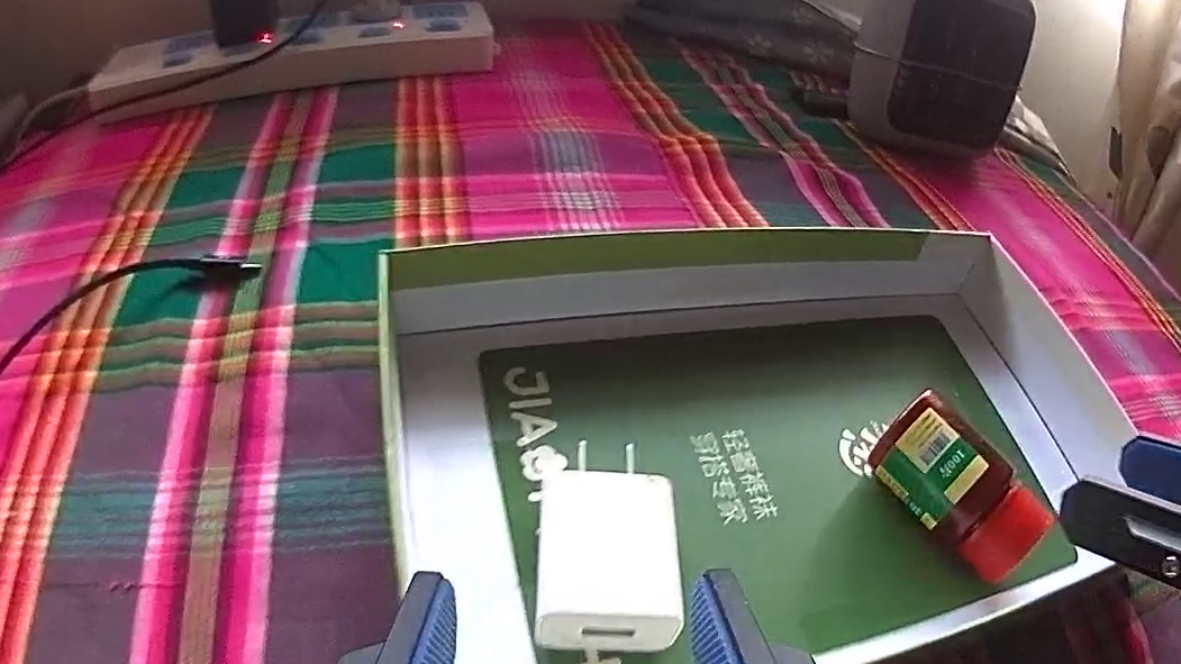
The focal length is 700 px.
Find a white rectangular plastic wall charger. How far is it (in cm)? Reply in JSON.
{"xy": [610, 567], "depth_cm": 15.4}
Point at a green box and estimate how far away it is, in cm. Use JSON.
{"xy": [660, 349], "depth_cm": 23.0}
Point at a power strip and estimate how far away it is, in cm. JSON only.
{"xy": [429, 35], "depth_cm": 35.8}
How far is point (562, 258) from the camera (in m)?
0.216
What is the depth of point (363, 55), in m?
0.352
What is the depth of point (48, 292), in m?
0.226
